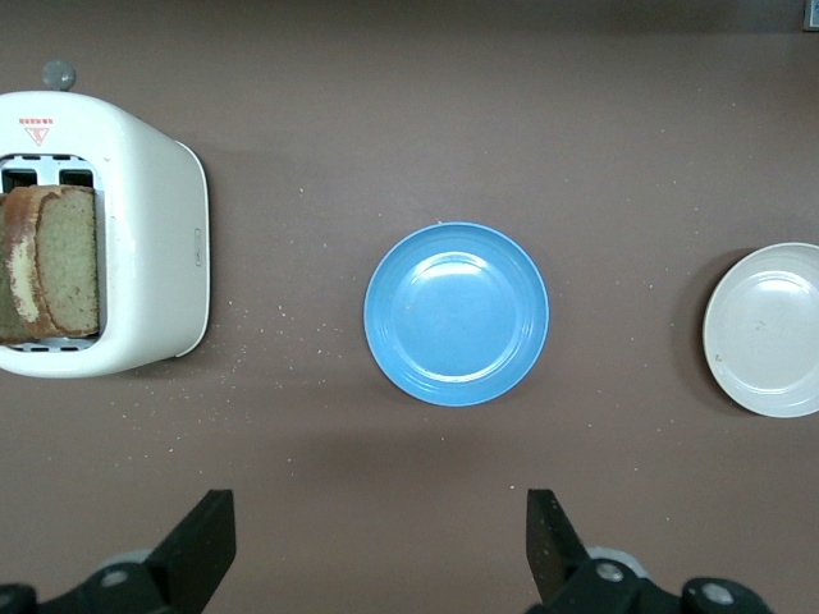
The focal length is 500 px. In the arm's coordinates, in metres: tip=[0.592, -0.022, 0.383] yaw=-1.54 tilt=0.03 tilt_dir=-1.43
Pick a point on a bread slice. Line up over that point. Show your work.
Bread slice: at (49, 233)
Spot straight below the gripper: (393, 340)
Offset right in the image ≈ -0.220 m
Offset up in the image ≈ 0.104 m
Image right, in the arm's axes = (cos(yaw), sin(yaw)) = (cos(-1.54), sin(-1.54)) = (0.031, -1.000)
Image up, in the arm's axes = (-sin(yaw), cos(yaw)) = (1.000, 0.031)
Move = offset right × image right + offset up × image up = -0.220 × (0.031, -1.000) + 0.104 × (1.000, 0.031) = (0.097, 0.223) m
Target = tip + move = (0.592, -0.022) + (0.097, 0.223) = (0.689, 0.201) m
Length of the move = √(0.097² + 0.223²) = 0.243 m
Lined up before the move (within 0.02 m)? 0.243 ≥ 0.02, so no
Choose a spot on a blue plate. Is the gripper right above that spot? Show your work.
Blue plate: at (456, 303)
Spot straight below the gripper: (393, 340)
Offset right in the image ≈ 0.070 m
Offset up in the image ≈ 0.039 m
Image right, in the arm's axes = (cos(yaw), sin(yaw)) = (cos(-1.54), sin(-1.54)) = (0.031, -1.000)
Image up, in the arm's axes = (-sin(yaw), cos(yaw)) = (1.000, 0.031)
Move = offset right × image right + offset up × image up = 0.070 × (0.031, -1.000) + 0.039 × (1.000, 0.031) = (0.041, -0.069) m
Target = tip + move = (0.592, -0.022) + (0.041, -0.069) = (0.633, -0.091) m
Length of the move = √(0.041² + (-0.069)²) = 0.080 m
Lined up (within 0.02 m)? 0.080 ≥ 0.02, so no
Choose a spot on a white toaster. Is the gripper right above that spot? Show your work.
White toaster: at (60, 137)
Spot straight below the gripper: (393, 340)
Offset right in the image ≈ -0.245 m
Offset up in the image ≈ 0.180 m
Image right, in the arm's axes = (cos(yaw), sin(yaw)) = (cos(-1.54), sin(-1.54)) = (0.031, -1.000)
Image up, in the arm's axes = (-sin(yaw), cos(yaw)) = (1.000, 0.031)
Move = offset right × image right + offset up × image up = -0.245 × (0.031, -1.000) + 0.180 × (1.000, 0.031) = (0.172, 0.251) m
Target = tip + move = (0.592, -0.022) + (0.172, 0.251) = (0.764, 0.229) m
Length of the move = √(0.172² + 0.251²) = 0.304 m
Lined up (within 0.02 m)? 0.304 ≥ 0.02, so no
